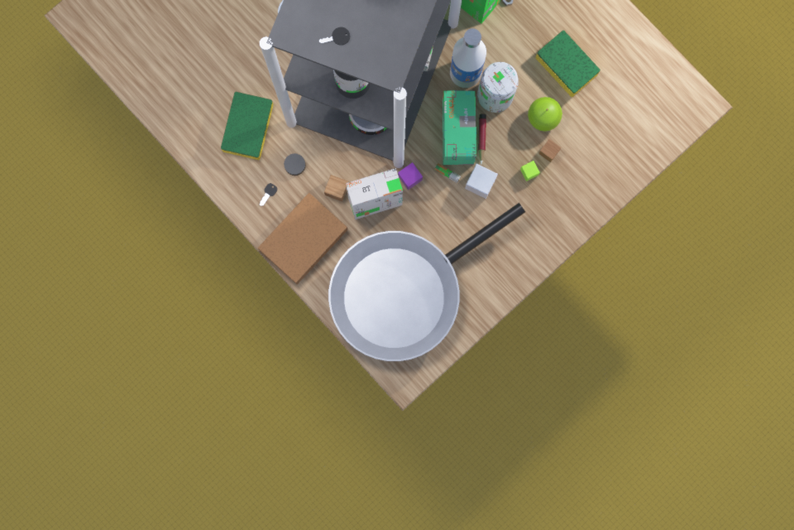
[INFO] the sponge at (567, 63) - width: 0.07 metres.
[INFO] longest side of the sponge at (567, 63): 0.11 metres.
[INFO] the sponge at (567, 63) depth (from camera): 2.55 metres.
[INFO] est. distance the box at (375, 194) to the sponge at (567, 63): 0.47 metres.
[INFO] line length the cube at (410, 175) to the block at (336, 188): 0.14 metres.
